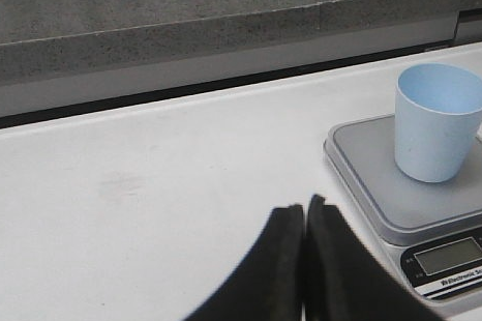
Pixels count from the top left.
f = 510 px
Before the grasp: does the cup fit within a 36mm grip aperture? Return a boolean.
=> false
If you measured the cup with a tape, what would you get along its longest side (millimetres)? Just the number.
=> 101
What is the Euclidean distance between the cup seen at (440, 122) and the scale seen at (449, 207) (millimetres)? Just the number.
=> 77
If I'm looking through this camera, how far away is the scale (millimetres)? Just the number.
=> 417
